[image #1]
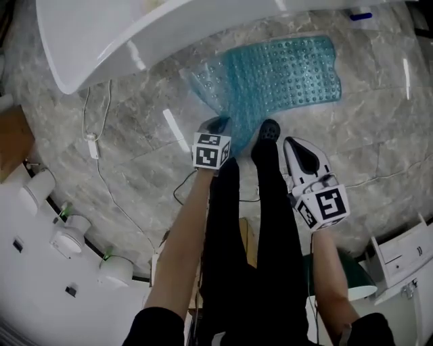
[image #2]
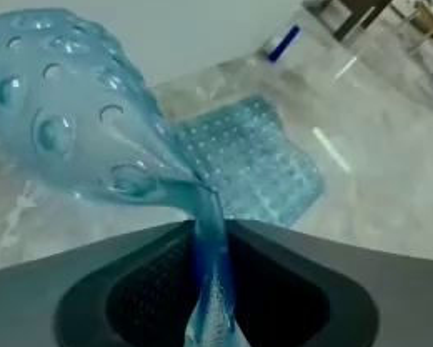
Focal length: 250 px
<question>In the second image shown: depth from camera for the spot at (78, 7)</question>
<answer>The camera's distance to the spot at (78, 7) comes out to 0.299 m.</answer>
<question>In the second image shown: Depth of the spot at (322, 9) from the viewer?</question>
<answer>Seen from the camera, the spot at (322, 9) lies at a depth of 1.520 m.</answer>
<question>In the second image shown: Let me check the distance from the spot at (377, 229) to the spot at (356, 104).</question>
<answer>Going straight from the spot at (377, 229) to the spot at (356, 104) covers 0.613 m.</answer>
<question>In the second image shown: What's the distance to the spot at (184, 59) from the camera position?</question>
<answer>The depth of the spot at (184, 59) is 0.652 m.</answer>
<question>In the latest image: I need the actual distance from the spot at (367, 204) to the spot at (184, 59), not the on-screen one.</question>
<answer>The 3D distance between the spot at (367, 204) and the spot at (184, 59) comes to 0.813 m.</answer>
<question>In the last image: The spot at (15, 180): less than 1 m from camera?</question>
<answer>yes</answer>
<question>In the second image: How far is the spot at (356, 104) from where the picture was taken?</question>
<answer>Seen from the camera, the spot at (356, 104) lies at a depth of 1.126 m.</answer>
